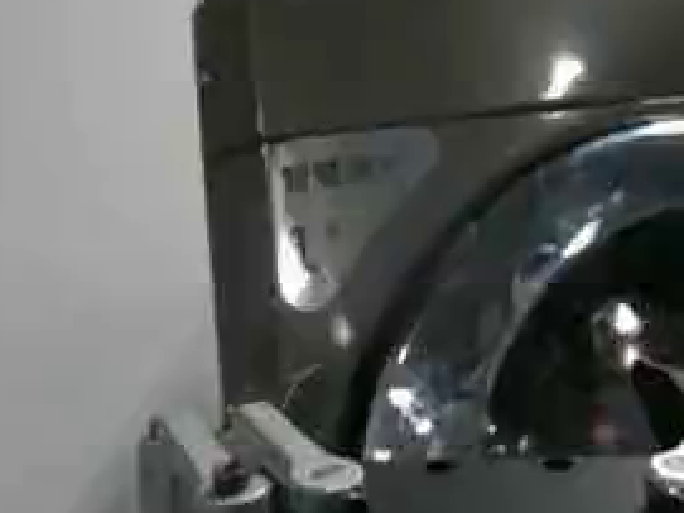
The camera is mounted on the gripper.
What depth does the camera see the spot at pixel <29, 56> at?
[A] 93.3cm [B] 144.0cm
[B] 144.0cm
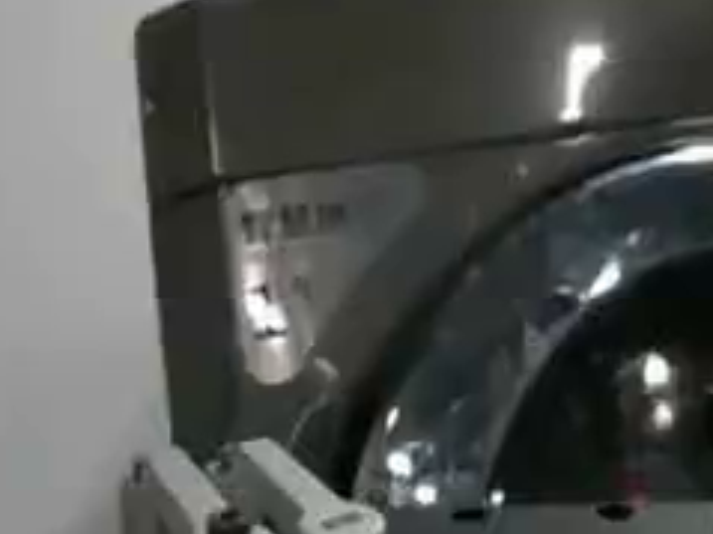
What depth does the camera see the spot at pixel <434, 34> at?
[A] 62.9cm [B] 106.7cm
[A] 62.9cm
